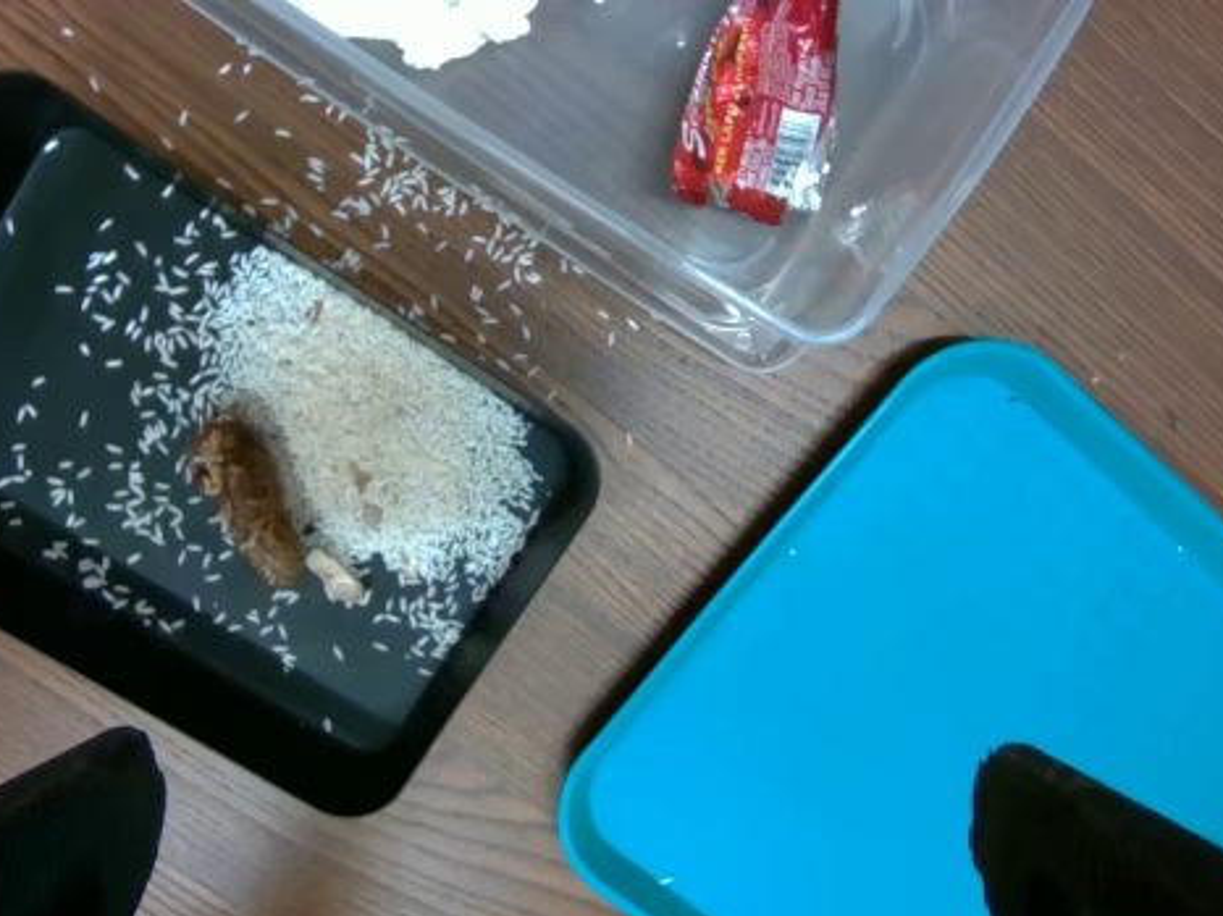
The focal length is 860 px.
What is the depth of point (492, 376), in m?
0.353
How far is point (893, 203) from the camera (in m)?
0.353
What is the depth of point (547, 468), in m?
0.363
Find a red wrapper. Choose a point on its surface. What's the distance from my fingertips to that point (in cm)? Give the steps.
Where the fingertips would meet: pixel (566, 777), depth ~ 9.5 cm
Red wrapper: pixel (759, 106), depth ~ 32.1 cm
Ahead = object depth - fingertip depth = 32.1 - 9.5 = 22.6 cm
Right of the fingertips ~ 7.1 cm
Down from the fingertips ~ -17.3 cm
Straight-line distance = sqrt(ahead**2 + right**2 + down**2) = sqrt(22.6**2 + 7.1**2 + (-17.3)**2) = 29.3 cm
